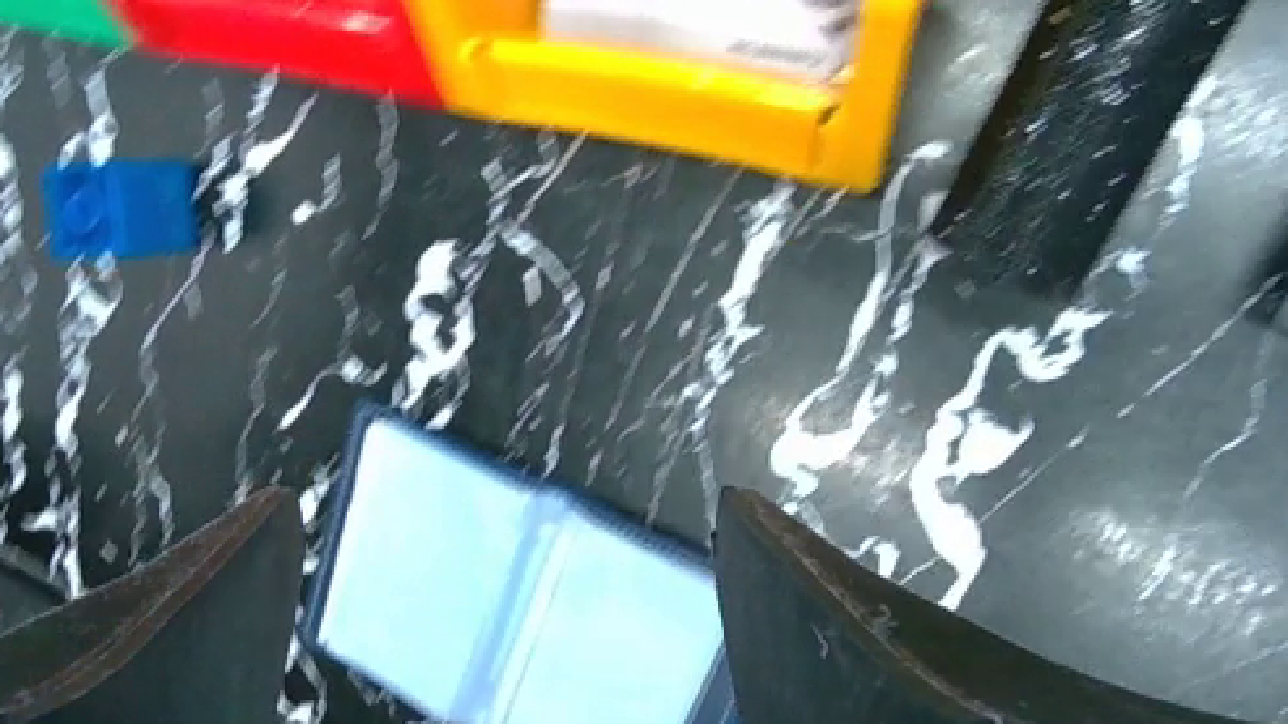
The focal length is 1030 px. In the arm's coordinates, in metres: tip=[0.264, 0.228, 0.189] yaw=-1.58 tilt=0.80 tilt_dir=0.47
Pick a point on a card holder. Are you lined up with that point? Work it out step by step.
Card holder: pixel (515, 641)
Spot straight below the gripper: (765, 351)
Offset right in the image ≈ -0.078 m
Offset up in the image ≈ -0.104 m
Image right, in the arm's axes = (cos(yaw), sin(yaw)) = (cos(-1.58), sin(-1.58)) = (-0.009, -1.000)
Image up, in the arm's axes = (-sin(yaw), cos(yaw)) = (1.000, -0.009)
Move = offset right × image right + offset up × image up = -0.078 × (-0.009, -1.000) + (-0.104) × (1.000, -0.009) = (-0.103, 0.079) m
Goal = tip + move = (0.264, 0.228) + (-0.103, 0.079) = (0.161, 0.307) m
Distance to move = √((-0.103)² + 0.079²) = 0.130 m
Lined up (within 0.02 m)? 0.130 ≥ 0.02, so no
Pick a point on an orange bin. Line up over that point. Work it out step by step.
Orange bin: pixel (659, 92)
Spot straight below the gripper: (765, 351)
Offset right in the image ≈ -0.020 m
Offset up in the image ≈ 0.071 m
Image right, in the arm's axes = (cos(yaw), sin(yaw)) = (cos(-1.58), sin(-1.58)) = (-0.009, -1.000)
Image up, in the arm's axes = (-sin(yaw), cos(yaw)) = (1.000, -0.009)
Move = offset right × image right + offset up × image up = -0.020 × (-0.009, -1.000) + 0.071 × (1.000, -0.009) = (0.071, 0.019) m
Goal = tip + move = (0.264, 0.228) + (0.071, 0.019) = (0.335, 0.247) m
Distance to move = √(0.071² + 0.019²) = 0.073 m
Lined up to begin with (within 0.02 m)? 0.073 ≥ 0.02, so no
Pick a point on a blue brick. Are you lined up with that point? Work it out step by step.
Blue brick: pixel (118, 210)
Spot straight below the gripper: (765, 351)
Offset right in the image ≈ -0.208 m
Offset up in the image ≈ 0.041 m
Image right, in the arm's axes = (cos(yaw), sin(yaw)) = (cos(-1.58), sin(-1.58)) = (-0.009, -1.000)
Image up, in the arm's axes = (-sin(yaw), cos(yaw)) = (1.000, -0.009)
Move = offset right × image right + offset up × image up = -0.208 × (-0.009, -1.000) + 0.041 × (1.000, -0.009) = (0.043, 0.208) m
Goal = tip + move = (0.264, 0.228) + (0.043, 0.208) = (0.307, 0.436) m
Distance to move = √(0.043² + 0.208²) = 0.212 m
Lined up (within 0.02 m)? 0.212 ≥ 0.02, so no
